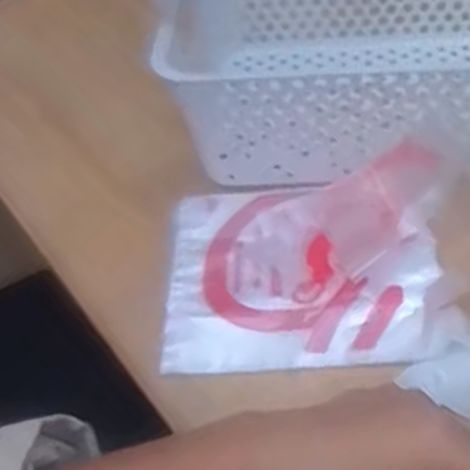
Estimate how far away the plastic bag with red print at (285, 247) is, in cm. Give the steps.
Endpoints: (170, 271), (442, 271)
Actual size ≈ 18.3 cm
Size in the image = 442 − 170 = 272 px
Focal length ≈ 700 px
Depth = focal length × actual size / size in the image = 700 × 18.3 / 272 = 47.1 cm
